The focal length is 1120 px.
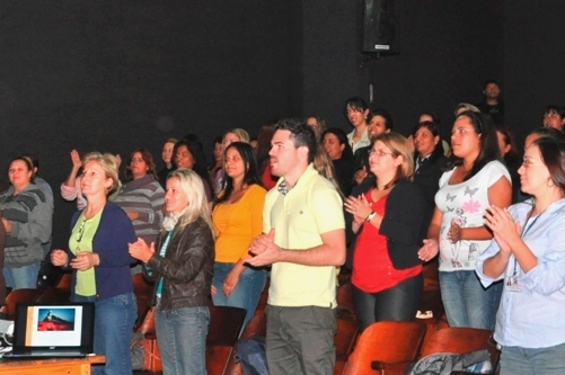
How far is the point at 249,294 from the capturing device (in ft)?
21.5

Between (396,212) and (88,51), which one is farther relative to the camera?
(88,51)

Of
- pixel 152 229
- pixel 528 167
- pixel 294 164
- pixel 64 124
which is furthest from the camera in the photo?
pixel 64 124

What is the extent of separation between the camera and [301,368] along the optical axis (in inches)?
179

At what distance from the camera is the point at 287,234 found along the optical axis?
4.51 meters

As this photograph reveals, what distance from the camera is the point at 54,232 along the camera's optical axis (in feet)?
34.0

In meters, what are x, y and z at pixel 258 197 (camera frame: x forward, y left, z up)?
(6.42, 0.14, -0.06)

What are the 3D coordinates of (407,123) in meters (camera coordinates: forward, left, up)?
(12.68, -1.40, 0.72)

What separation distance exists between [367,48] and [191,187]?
18.4 feet

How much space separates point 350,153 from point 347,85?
2034 millimetres

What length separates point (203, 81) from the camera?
1132 cm

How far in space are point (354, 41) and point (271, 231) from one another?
20.9 ft

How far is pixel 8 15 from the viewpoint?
10.1 meters

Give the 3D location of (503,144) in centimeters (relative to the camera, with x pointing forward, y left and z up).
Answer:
(719, -139, 27)

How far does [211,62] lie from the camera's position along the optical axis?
1136cm

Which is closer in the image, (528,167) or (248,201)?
(528,167)

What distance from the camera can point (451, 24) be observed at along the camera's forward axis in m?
13.1

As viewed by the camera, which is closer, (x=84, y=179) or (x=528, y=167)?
(x=528, y=167)

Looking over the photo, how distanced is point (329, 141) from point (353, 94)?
6.94 ft

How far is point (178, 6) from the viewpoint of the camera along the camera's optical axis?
439 inches

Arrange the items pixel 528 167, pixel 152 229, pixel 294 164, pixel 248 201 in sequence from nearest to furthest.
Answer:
pixel 528 167
pixel 294 164
pixel 248 201
pixel 152 229

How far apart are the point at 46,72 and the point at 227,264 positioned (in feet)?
14.8

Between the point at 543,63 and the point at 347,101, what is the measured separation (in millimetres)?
3366
